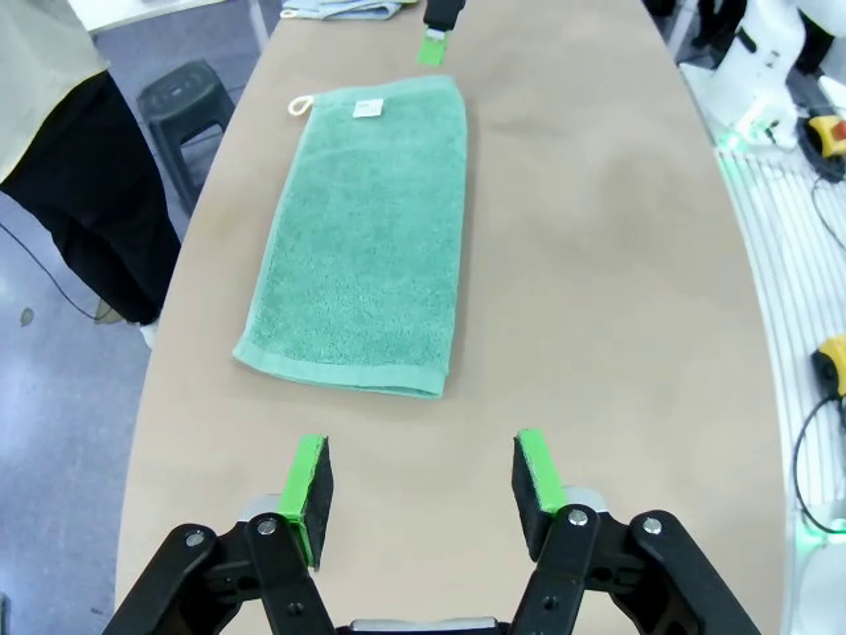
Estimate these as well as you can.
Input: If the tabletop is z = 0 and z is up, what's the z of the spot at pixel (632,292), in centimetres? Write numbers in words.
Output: Zero centimetres
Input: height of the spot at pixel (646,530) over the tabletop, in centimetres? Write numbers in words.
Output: Twenty-seven centimetres
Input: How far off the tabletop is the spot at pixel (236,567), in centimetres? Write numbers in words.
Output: Twenty-seven centimetres
